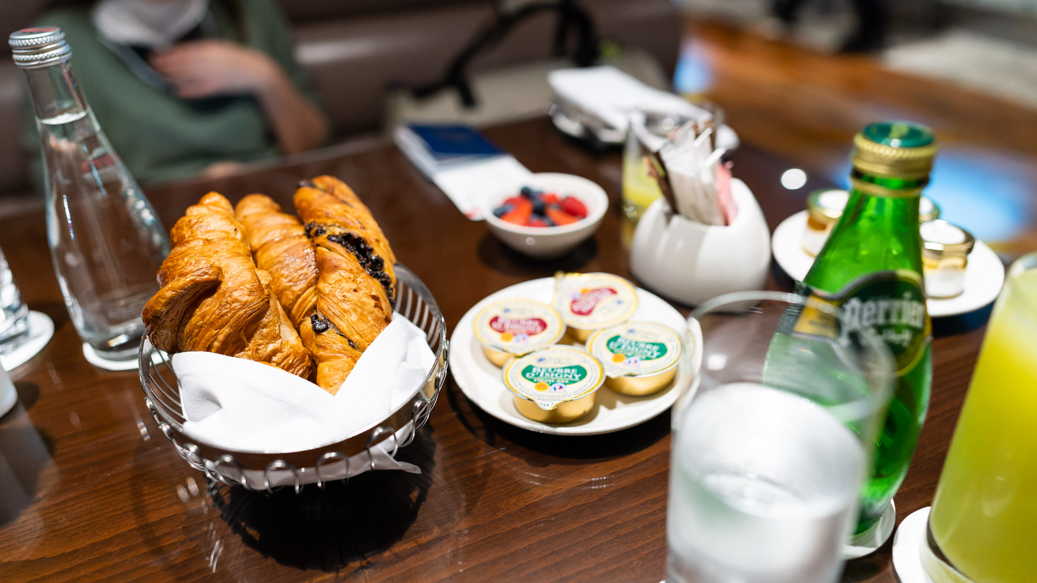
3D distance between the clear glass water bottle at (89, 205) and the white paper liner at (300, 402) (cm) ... 27.3
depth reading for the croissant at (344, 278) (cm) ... 45.5
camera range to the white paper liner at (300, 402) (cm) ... 38.8
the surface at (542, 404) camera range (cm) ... 44.4
